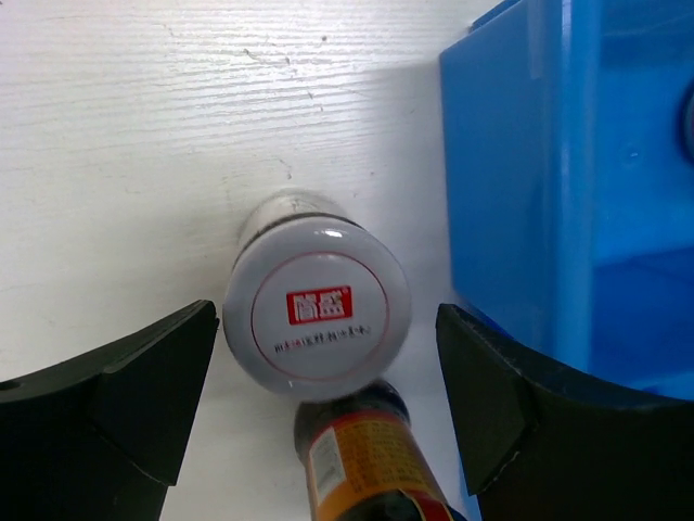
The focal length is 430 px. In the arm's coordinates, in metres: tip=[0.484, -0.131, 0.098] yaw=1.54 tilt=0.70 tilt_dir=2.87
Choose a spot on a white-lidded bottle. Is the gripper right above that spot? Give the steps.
White-lidded bottle: pixel (317, 309)
Where the gripper would land: (323, 312)
Error right in the picture ≈ -0.004 m
Error up in the picture ≈ 0.005 m
Picture right, in the arm's axes = (cos(yaw), sin(yaw)) = (cos(1.54), sin(1.54)) = (0.031, 1.000)
Picture up, in the arm's axes = (-sin(yaw), cos(yaw)) = (-1.000, 0.031)
Move = error right × picture right + error up × picture up = -0.004 × (0.031, 1.000) + 0.005 × (-1.000, 0.031) = (-0.005, -0.004) m
Target = tip + move = (0.484, -0.131) + (-0.005, -0.004) = (0.479, -0.135) m
Distance to move = √((-0.005)² + (-0.004)²) = 0.006 m
Lined up (within 0.02 m)? 0.006 < 0.02, so yes
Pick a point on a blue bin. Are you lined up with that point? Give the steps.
Blue bin: pixel (569, 129)
Where the gripper would land: (323, 312)
Error right in the picture ≈ 0.065 m
Error up in the picture ≈ 0.060 m
Picture right, in the arm's axes = (cos(yaw), sin(yaw)) = (cos(1.54), sin(1.54)) = (0.031, 1.000)
Picture up, in the arm's axes = (-sin(yaw), cos(yaw)) = (-1.000, 0.031)
Move = error right × picture right + error up × picture up = 0.065 × (0.031, 1.000) + 0.060 × (-1.000, 0.031) = (-0.058, 0.067) m
Target = tip + move = (0.484, -0.131) + (-0.058, 0.067) = (0.426, -0.064) m
Distance to move = √((-0.058)² + 0.067²) = 0.089 m
Lined up (within 0.02 m)? 0.089 ≥ 0.02, so no
